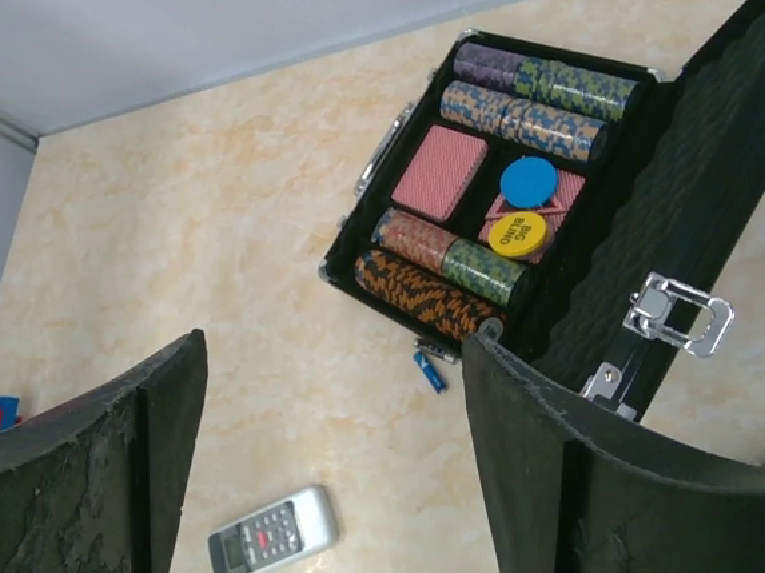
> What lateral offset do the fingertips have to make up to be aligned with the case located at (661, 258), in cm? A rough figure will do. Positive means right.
+15
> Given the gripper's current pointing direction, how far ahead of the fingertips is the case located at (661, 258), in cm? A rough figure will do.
9
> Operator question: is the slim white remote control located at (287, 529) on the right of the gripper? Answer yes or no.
no
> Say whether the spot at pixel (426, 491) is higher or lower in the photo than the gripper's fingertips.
lower
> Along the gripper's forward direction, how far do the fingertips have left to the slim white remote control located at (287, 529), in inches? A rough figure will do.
3
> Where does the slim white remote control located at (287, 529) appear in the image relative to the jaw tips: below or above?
below
